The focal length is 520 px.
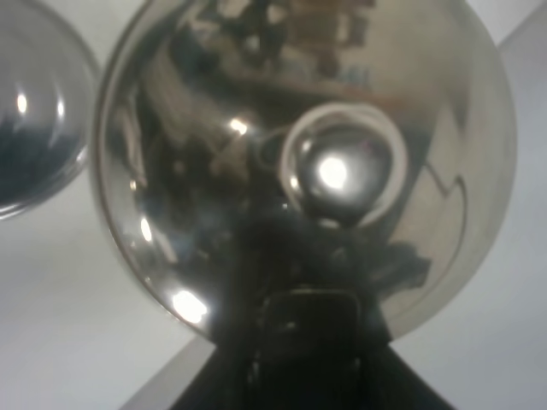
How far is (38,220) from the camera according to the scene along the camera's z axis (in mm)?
248

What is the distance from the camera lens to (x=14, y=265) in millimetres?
261

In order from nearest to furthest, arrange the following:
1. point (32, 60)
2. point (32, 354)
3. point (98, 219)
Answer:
point (32, 60)
point (98, 219)
point (32, 354)

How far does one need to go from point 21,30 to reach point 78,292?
15.8cm

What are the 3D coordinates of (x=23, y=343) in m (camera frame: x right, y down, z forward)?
(-0.148, 0.081, 0.309)

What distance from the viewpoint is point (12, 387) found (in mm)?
335

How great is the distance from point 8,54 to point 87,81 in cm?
2.9

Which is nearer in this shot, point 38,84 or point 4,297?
point 38,84

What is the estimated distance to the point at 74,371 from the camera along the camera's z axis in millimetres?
350

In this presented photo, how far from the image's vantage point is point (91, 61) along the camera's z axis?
0.203 metres

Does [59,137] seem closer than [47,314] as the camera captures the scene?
Yes

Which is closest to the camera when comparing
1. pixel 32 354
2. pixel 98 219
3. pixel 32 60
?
pixel 32 60

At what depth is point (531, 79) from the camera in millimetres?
289

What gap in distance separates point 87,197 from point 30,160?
1.35 inches

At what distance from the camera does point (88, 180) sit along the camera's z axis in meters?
0.242

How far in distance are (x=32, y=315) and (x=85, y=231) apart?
0.070m

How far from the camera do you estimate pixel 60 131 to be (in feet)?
0.716

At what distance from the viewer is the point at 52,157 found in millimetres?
226

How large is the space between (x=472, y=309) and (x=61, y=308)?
235 millimetres

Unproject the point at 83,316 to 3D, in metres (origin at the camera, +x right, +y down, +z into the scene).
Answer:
(-0.115, 0.066, 0.314)

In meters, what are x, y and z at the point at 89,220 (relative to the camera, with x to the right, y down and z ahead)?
(-0.093, 0.007, 0.261)

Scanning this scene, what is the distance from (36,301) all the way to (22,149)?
106mm

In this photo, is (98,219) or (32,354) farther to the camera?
(32,354)
